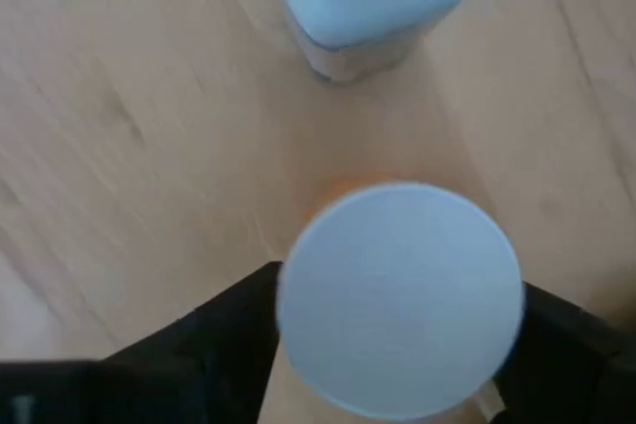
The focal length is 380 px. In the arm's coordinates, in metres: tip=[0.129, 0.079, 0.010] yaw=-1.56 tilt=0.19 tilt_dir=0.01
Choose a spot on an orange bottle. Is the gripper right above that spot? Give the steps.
Orange bottle: pixel (402, 299)
Going straight down, the gripper lands at: (384, 273)
Error right in the image ≈ 0.000 m
Error up in the image ≈ 0.007 m, ignoring height (the point only appears below the landing spot because of the viewpoint)
Image right, in the arm's axes = (cos(yaw), sin(yaw)) = (cos(-1.56), sin(-1.56)) = (0.011, -1.000)
Image up, in the arm's axes = (-sin(yaw), cos(yaw)) = (1.000, 0.011)
Move = error right × image right + error up × image up = 0.000 × (0.011, -1.000) + 0.007 × (1.000, 0.011) = (0.007, 0.000) m
Target = tip + move = (0.129, 0.079) + (0.007, 0.000) = (0.136, 0.079) m
Length of the move = √(0.007² + 0.000²) = 0.007 m
Lined up (within 0.02 m)? 0.007 < 0.02, so yes
